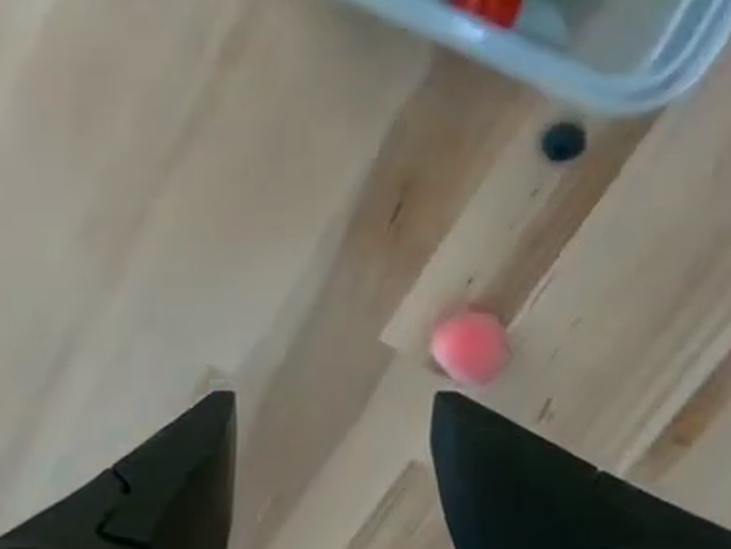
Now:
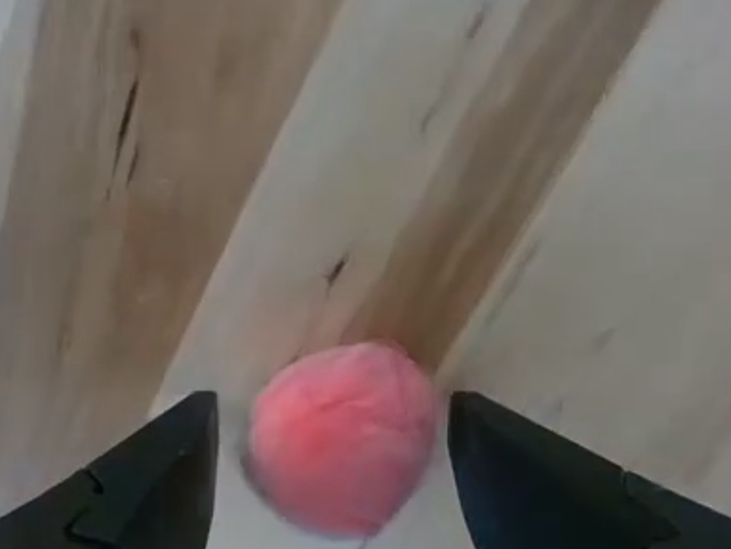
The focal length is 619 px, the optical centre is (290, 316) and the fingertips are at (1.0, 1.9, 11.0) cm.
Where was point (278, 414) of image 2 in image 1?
[446, 337]
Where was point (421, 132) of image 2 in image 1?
[510, 230]
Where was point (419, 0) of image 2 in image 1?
[513, 182]
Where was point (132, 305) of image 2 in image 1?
[383, 285]
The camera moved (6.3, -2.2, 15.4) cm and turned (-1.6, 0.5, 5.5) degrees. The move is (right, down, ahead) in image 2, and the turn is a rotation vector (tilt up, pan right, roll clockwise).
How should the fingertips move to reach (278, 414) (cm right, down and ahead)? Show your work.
Match in image 1: (446, 337)
Lens distortion: small
Without the rotation = (446, 337) rotated by (1.6, -0.5, -5.5) degrees = (441, 305)
Disparity in x = 441 − 278 = 163 px
Pixels from centre = 441 − 290 = 151 px
Depth = (focal length × move right − pixels from centre × move ahead) ÷ disparity = (619 × 6.3 − 151 × 15.4) ÷ 163 = (3899.7 − 2325.4) ÷ 163 = 1574.3 ÷ 163 = 9.7 cm
Right of the camera = (x − centre x) × depth ÷ focal length = (278 − 290) × 9.7 ÷ 619 = -0.2 cm
Down from the camera = (y − centre y) × depth ÷ focal length = (414 − 316) × 9.7 ÷ 619 = 1.5 cm
Offset = (right, down, depth) − fingertips = (-0.2, 1.5, 9.7) − (1.0, 1.9, 11.0) = (-1.2, -0.4, -1.3) cm
Between the fingers? yes
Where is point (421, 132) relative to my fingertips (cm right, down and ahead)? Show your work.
Match in image 1: (510, 230)
Lens distortion: small
Without the rotation = (510, 230) rotated by (1.6, -0.5, -5.5) degrees = (495, 192)
Disparity in x = 495 − 421 = 74 px
Pixels from centre = 495 − 290 = 205 px
Depth = (focal length × move right − pixels from centre × move ahead) ÷ disparity = (619 × 6.3 − 205 × 15.4) ÷ 74 = (3899.7 − 3157) ÷ 74 = 742.7 ÷ 74 = 10.0 cm
Right of the camera = (x − centre x) × depth ÷ focal length = (421 − 290) × 10.0 ÷ 619 = 2.1 cm
Down from the camera = (y − centre y) × depth ÷ focal length = (132 − 316) × 10.0 ÷ 619 = -3.0 cm
Offset = (right, down, depth) − fingertips = (2.1, -3.0, 10.0) − (1.0, 1.9, 11.0) = (1.1, -4.9, -1.0) cm
Between the fingers? no
